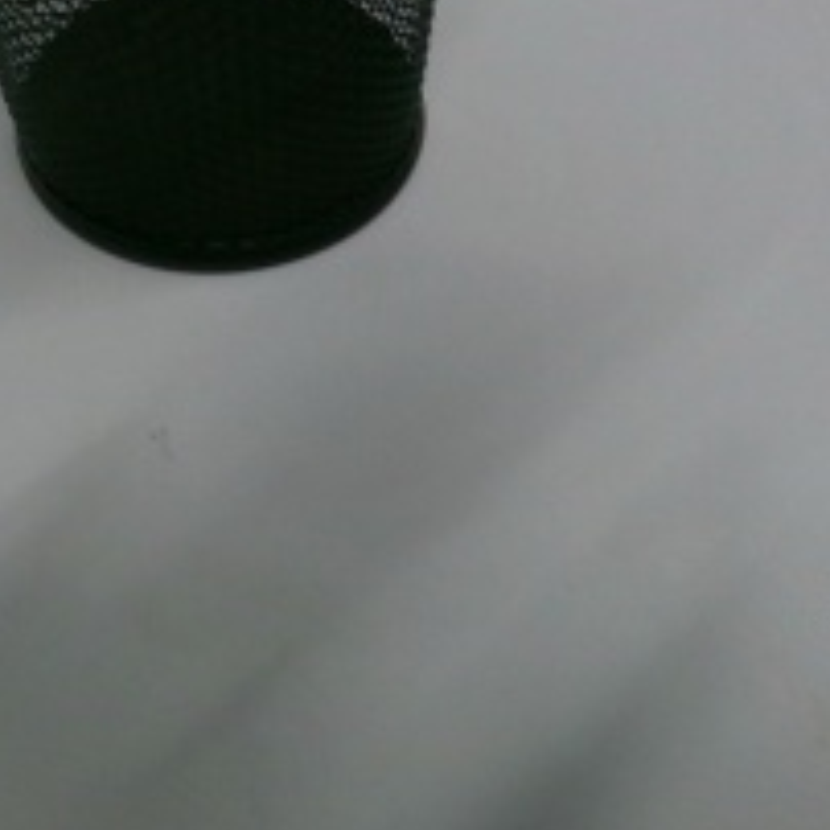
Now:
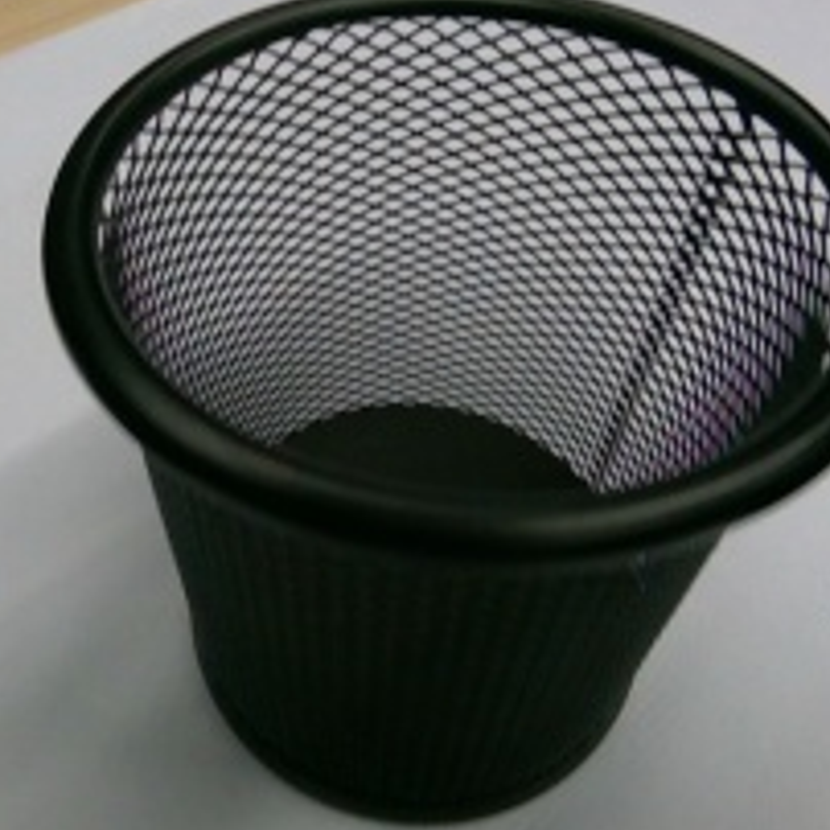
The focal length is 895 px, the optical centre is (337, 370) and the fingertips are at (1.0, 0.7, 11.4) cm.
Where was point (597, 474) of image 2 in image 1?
[388, 18]
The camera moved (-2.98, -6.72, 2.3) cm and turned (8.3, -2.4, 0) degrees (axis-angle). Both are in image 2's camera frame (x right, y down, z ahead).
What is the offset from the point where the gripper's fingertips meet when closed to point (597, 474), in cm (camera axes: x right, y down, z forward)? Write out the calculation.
Same point in image 1: (388, 18)
Lens distortion: small
With the camera's turn undone = (388, 18) rotated by (-8.3, 2.4, 0) degrees = (423, 160)
Disparity in y = 160 - 474 = -314 px
Pixels from centre = 160 - 370 = -210 px
Depth = (focal length · move down - pixels from centre · move ahead) / disparity = (895 · (-6.72) - (-210) · 2.3) / (-314) = (-6014.4 - (-483)) / (-314) = -5531.4 / (-314) = 17.6 cm
Right of the camera = (x - centre x) · depth / focal length = (597 - 337) · 17.6 / 895 = 5.1 cm
Down from the camera = (y - centre y) · depth / focal length = (474 - 370) · 17.6 / 895 = 2.0 cm
From the fingertips = (right, down, depth) - fingertips = (5.1, 2.0, 17.6) - (1.0, 0.7, 11.4) = (4.1, 1.3, 6.2) cm
Would closing now pinch that exact spot? no
